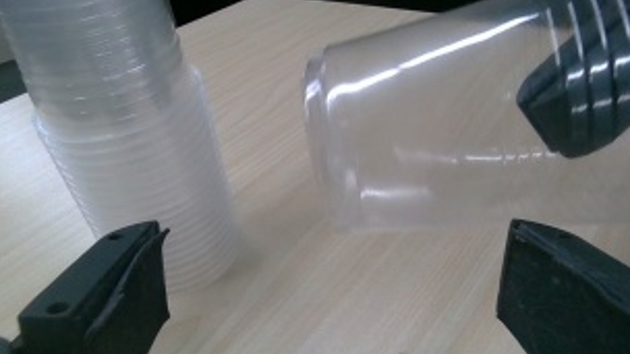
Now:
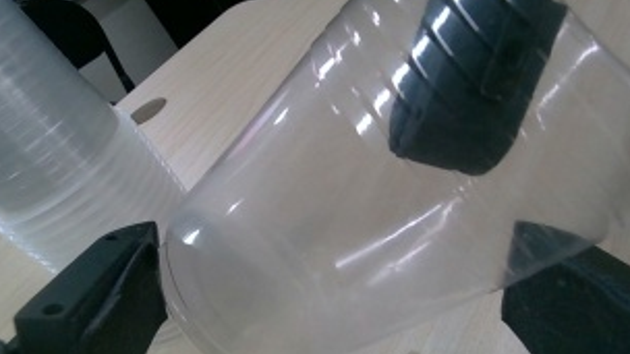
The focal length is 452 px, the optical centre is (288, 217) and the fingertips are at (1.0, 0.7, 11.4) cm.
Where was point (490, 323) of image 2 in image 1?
[480, 333]
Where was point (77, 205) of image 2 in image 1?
[132, 145]
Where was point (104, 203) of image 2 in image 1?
[155, 151]
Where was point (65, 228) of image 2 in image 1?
[112, 162]
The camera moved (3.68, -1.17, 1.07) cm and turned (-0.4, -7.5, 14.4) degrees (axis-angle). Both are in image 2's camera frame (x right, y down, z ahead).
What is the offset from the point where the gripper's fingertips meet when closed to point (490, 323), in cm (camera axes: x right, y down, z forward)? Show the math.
Match in image 1: (480, 333)
Lens distortion: small
Without the rotation = (480, 333) rotated by (0.4, 7.5, -14.4) degrees = (578, 275)
Shift in x = 578 - 490 = 88 px
Pixels from centre = 578 - 288 = 290 px
Depth = (focal length × move right - pixels from centre × move ahead) / shift = (452 × 3.68 - 290 × 1.07) / 88 = (1663.36 - 310.3) / 88 = 1353.06 / 88 = 15.4 cm
Right of the camera = (x - centre x) × depth / focal length = (490 - 288) × 15.4 / 452 = 6.9 cm
Down from the camera = (y - centre y) × depth / focal length = (323 - 217) × 15.4 / 452 = 3.6 cm
From the fingertips = (right, down, depth) - fingertips = (6.9, 3.6, 15.4) - (1.0, 0.7, 11.4) = (5.9, 2.9, 4.0) cm
Would the fingertips close on that exact spot? no
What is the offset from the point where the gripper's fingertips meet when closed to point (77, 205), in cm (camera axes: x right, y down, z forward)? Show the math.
Match in image 1: (132, 145)
Lens distortion: small
Without the rotation = (132, 145) rotated by (0.4, 7.5, -14.4) degrees = (182, 177)
Shift in x = 182 - 77 = 105 px
Pixels from centre = 182 - 288 = -106 px
Depth = (focal length × move right - pixels from centre × move ahead) / shift = (452 × 3.68 - (-106) × 1.07) / 105 = (1663.36 - (-113.42)) / 105 = 1776.78 / 105 = 16.9 cm
Right of the camera = (x - centre x) × depth / focal length = (77 - 288) × 16.9 / 452 = -7.9 cm
Down from the camera = (y - centre y) × depth / focal length = (205 - 217) × 16.9 / 452 = -0.4 cm
From the fingertips = (right, down, depth) - fingertips = (-7.9, -0.4, 16.9) - (1.0, 0.7, 11.4) = (-8.9, -1.1, 5.5) cm
Would the fingertips close on that exact spot? no
